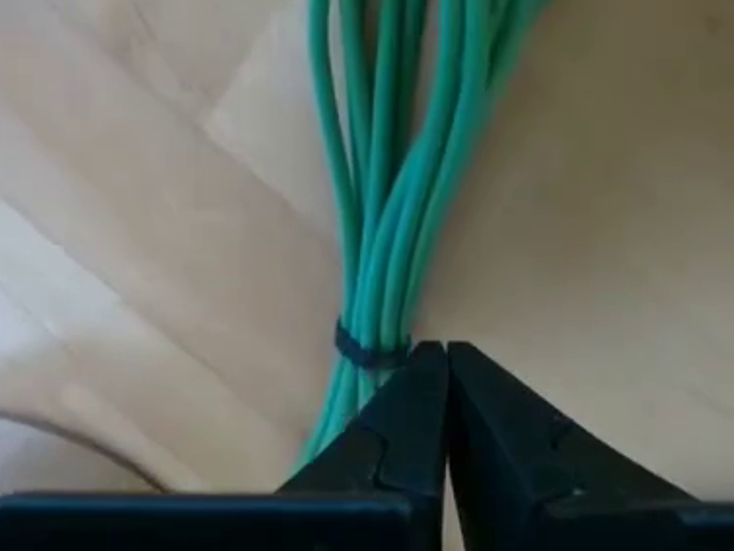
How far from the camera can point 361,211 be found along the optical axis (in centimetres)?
11.0

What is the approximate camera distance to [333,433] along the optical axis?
133 mm

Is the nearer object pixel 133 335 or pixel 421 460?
pixel 421 460

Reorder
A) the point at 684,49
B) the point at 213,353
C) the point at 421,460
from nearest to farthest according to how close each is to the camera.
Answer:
the point at 421,460 → the point at 684,49 → the point at 213,353

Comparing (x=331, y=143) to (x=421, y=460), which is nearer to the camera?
(x=421, y=460)

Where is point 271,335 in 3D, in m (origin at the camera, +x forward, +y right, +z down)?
(0.135, -0.020, 0.013)

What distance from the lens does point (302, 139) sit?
4.44 inches

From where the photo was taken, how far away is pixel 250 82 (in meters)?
0.111

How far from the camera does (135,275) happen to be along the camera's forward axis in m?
0.139

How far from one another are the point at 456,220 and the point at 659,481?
0.059 metres

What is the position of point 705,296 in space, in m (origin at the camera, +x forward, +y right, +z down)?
(0.103, 0.056, 0.004)

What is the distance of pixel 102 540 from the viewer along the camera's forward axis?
0.119 feet

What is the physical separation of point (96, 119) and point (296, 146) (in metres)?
0.043

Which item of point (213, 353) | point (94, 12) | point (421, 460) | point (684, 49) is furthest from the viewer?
point (213, 353)

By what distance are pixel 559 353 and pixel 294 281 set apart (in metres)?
0.053

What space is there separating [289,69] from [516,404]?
67mm

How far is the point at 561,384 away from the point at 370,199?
5.1 cm

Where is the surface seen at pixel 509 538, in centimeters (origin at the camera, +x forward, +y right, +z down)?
(6.8, 1.5, 2.8)

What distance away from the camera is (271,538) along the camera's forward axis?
0.117ft

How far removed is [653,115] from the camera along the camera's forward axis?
0.093 meters

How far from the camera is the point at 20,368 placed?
166 mm

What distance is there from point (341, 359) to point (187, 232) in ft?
0.134
